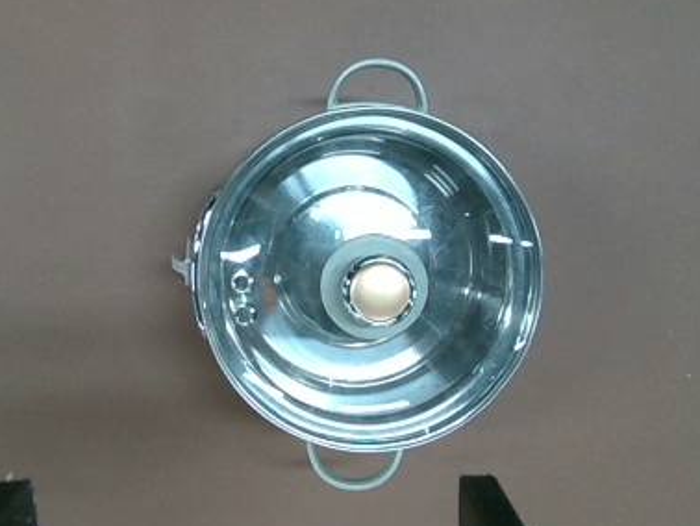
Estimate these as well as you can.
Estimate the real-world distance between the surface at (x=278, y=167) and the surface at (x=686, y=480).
473 millimetres
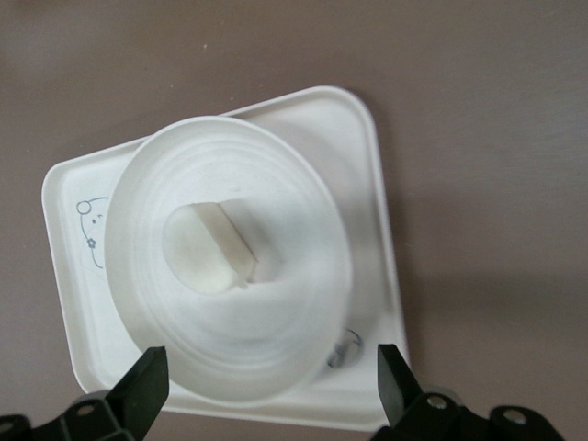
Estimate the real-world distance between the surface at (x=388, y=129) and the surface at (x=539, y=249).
109 millimetres
